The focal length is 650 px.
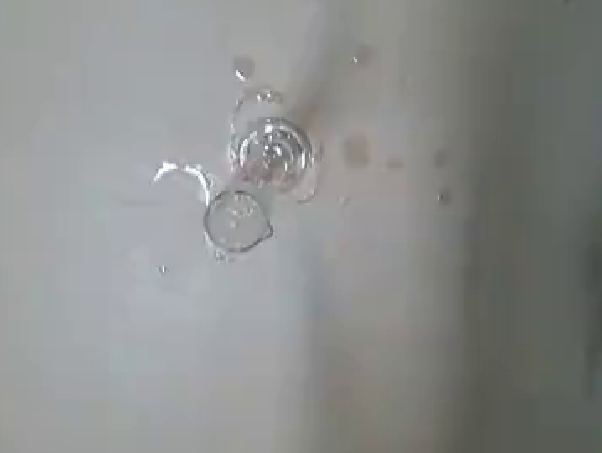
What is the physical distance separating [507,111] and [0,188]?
1.398 feet

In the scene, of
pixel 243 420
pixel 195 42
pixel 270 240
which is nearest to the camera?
pixel 195 42

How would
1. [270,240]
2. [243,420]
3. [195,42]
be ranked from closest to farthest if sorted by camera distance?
[195,42] < [270,240] < [243,420]

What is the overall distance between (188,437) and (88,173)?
264 millimetres

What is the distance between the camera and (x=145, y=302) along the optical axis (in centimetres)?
57.3

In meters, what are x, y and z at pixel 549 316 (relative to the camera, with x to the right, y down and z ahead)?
(0.210, 0.077, 0.566)

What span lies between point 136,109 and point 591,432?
1.597 ft

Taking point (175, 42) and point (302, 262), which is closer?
point (175, 42)

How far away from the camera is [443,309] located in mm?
568

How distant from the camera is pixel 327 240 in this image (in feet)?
1.82

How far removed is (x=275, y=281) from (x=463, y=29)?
249 mm

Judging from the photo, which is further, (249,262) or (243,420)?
(243,420)

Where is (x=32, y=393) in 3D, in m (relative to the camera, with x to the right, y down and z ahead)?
(-0.259, 0.161, 0.598)

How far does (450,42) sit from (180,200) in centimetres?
24.8

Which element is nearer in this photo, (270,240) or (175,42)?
(175,42)

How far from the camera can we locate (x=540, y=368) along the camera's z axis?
0.58 metres

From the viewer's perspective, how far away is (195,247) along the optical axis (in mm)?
561

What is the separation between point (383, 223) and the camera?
552 mm

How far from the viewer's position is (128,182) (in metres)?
0.55

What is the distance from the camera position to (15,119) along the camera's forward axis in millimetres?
538

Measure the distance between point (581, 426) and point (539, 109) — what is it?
0.28 meters

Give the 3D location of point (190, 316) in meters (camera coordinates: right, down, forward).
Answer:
(-0.100, 0.081, 0.575)

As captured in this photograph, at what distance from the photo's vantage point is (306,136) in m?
0.54
